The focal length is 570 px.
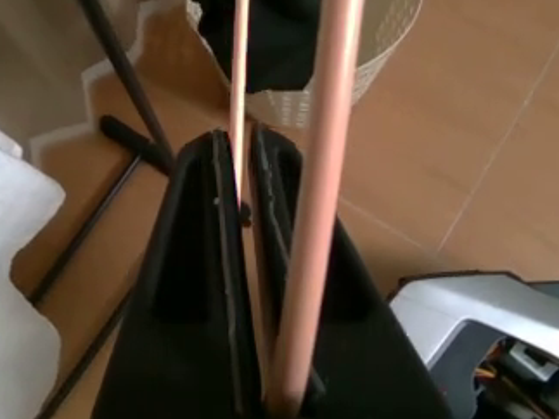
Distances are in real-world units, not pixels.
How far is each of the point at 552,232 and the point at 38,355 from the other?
3.265 feet

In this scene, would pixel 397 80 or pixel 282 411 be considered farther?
pixel 397 80

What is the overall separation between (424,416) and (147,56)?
1.323 m

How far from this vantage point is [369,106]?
4.150 feet

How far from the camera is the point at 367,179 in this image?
1225mm

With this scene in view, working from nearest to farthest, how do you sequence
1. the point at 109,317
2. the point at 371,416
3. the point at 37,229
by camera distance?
the point at 371,416
the point at 37,229
the point at 109,317

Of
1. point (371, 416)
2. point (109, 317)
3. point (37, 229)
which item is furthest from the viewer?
point (109, 317)

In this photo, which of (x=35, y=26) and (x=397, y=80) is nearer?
(x=35, y=26)

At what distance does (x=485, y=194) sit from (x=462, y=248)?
0.406 ft

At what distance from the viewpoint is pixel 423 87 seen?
4.195 feet

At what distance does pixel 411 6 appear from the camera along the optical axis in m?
1.032

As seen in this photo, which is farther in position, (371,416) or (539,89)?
(539,89)

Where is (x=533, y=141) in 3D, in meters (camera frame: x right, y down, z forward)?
(0.522, -0.145, 1.252)

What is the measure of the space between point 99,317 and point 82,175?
31.2 cm

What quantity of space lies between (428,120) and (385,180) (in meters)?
0.167

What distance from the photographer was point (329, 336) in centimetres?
8.6

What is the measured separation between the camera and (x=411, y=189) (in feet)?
4.009

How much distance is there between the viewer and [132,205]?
1.183 meters

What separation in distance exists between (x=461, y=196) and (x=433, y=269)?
0.537 feet

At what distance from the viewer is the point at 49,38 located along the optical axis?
0.999 meters

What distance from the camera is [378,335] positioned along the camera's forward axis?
87mm

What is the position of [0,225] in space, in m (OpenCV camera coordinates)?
(-0.377, 0.023, 0.724)

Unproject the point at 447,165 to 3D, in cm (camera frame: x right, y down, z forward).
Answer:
(34.5, -9.4, 123.6)
